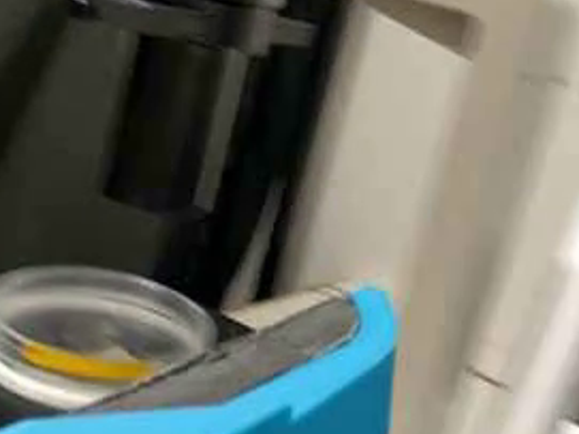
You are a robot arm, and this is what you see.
Who is nearer to the camera, point (571, 246) or point (466, 5)?
point (466, 5)
Compute the norm of the vector from point (492, 7) to point (571, 246).
around 10.9 cm
how far away is point (439, 217) from the camera in this shot
around 31.1 cm
From where this photo was taken, how far away is point (454, 165)?
around 30.6 cm
I'd like the distance from the camera to point (486, 31).
around 29.4 cm
What is the distance between point (436, 315) and point (486, 31), measured point to point?
around 9.4 cm
I want to know how far point (436, 315) is from the camera.
around 31.5 cm
Need depth of point (492, 7) from the camera.
around 29.2 cm
